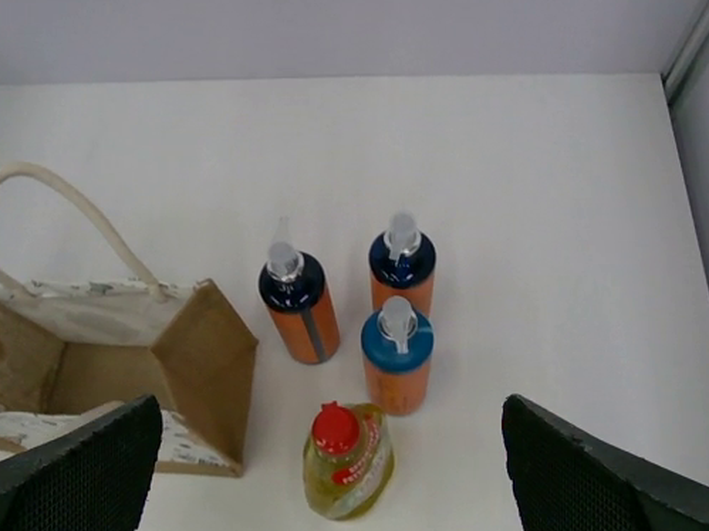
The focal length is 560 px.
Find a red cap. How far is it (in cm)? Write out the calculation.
Location: (334, 430)
Edge pixels: (323, 452), (348, 409)
Span in the image = √((348 - 323)² + (452 - 409)²) = 50 px
True span ≈ 3.1 cm
Distance from the camera = focal length · true span / span in the image = 560 · 3.1 / 50 = 34.7 cm
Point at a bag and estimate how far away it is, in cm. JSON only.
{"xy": [68, 349], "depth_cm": 58.3}
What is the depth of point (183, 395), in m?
0.432
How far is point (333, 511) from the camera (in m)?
0.407
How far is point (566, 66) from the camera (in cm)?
69.2
